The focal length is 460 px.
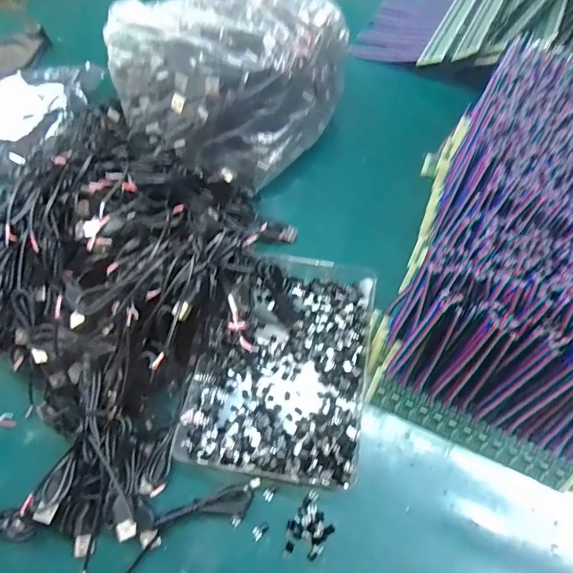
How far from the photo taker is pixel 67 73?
1.706ft

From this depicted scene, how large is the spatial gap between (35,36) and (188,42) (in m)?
0.324

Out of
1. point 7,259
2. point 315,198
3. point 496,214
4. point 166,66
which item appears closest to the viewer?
point 496,214

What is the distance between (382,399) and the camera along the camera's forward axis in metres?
0.376

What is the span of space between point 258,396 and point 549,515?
0.790 ft

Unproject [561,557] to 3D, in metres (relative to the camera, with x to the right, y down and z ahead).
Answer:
(0.200, 0.197, 0.331)

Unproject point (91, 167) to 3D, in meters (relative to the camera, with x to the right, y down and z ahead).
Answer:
(-0.164, -0.100, 0.392)

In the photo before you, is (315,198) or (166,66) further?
(315,198)

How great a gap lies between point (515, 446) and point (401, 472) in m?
0.089

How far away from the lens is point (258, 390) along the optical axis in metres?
0.389

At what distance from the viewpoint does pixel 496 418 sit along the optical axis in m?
0.342

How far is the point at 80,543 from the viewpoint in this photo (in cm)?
33.6

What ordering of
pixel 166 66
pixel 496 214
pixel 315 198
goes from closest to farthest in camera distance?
pixel 496 214
pixel 166 66
pixel 315 198

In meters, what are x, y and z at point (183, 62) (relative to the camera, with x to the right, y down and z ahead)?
(-0.093, -0.202, 0.415)

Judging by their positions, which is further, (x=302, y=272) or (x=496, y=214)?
(x=302, y=272)

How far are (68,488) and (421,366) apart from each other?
27.0 cm

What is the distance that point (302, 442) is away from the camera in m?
0.366

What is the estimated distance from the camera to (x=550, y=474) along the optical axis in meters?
0.346

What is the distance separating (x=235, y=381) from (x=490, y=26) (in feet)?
1.620

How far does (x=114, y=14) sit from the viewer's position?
399mm

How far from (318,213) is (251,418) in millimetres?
235

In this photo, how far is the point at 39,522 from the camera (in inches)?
12.94
